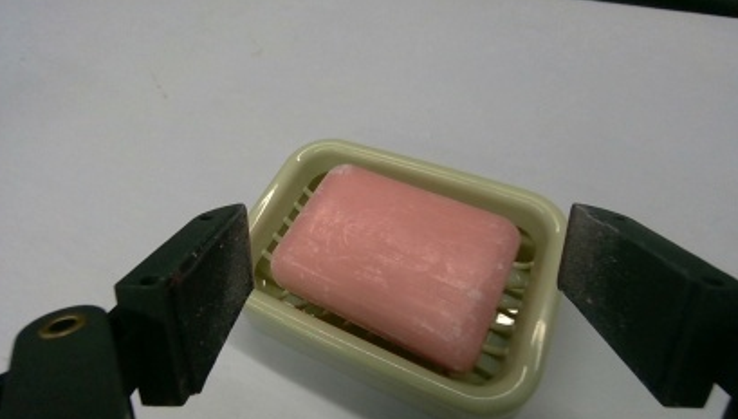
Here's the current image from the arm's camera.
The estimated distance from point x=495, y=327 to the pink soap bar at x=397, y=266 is 4.0cm.
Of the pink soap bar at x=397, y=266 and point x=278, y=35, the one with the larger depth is point x=278, y=35.
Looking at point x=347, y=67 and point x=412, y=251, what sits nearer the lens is point x=412, y=251.
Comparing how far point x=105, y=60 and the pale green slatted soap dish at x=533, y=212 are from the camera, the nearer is the pale green slatted soap dish at x=533, y=212.
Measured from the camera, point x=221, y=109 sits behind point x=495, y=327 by 12.3cm.
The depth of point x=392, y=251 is 13.2cm.
